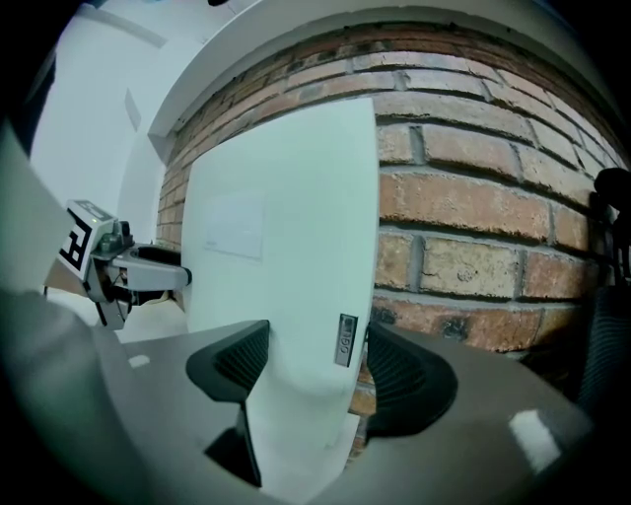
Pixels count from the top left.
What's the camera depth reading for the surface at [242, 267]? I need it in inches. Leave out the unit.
4.2
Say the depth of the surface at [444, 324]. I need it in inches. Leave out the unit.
4.0
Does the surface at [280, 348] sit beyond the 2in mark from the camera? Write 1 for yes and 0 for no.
1
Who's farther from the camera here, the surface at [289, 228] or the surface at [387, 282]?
surface at [387, 282]
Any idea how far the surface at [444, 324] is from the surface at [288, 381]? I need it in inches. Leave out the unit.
5.5
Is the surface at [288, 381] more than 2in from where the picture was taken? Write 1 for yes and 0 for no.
1
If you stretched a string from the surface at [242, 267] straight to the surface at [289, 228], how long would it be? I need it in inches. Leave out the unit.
2.0
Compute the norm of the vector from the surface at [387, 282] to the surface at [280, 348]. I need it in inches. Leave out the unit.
4.1
